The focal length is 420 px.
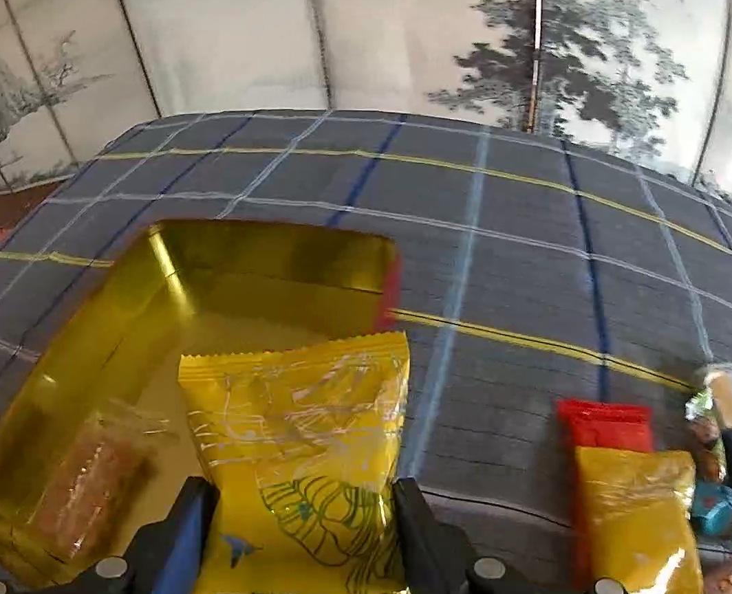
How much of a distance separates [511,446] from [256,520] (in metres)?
0.15

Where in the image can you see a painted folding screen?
(375, 1)

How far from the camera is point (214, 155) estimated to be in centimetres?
46.3

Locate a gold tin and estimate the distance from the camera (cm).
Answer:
(87, 407), 21.3 cm

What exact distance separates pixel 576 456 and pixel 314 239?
190 millimetres

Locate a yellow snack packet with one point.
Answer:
[307,483]

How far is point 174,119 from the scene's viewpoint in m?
0.60

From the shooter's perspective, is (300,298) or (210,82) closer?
(300,298)

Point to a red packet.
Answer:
[606, 420]

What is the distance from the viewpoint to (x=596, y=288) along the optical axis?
0.28m

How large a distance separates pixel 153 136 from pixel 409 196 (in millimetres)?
429

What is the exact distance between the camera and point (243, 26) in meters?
0.88

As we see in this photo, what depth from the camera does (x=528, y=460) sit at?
0.19 m

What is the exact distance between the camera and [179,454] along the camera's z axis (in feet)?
0.65

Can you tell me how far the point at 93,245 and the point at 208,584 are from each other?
1.221 feet

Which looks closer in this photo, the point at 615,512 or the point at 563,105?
the point at 615,512

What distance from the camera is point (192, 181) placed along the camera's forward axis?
0.42m

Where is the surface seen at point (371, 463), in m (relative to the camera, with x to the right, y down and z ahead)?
(0.002, 0.041, 0.100)

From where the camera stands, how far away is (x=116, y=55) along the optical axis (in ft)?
3.01

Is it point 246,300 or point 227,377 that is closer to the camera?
point 227,377

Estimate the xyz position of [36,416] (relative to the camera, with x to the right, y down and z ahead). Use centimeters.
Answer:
(-18.4, 6.1, 17.7)
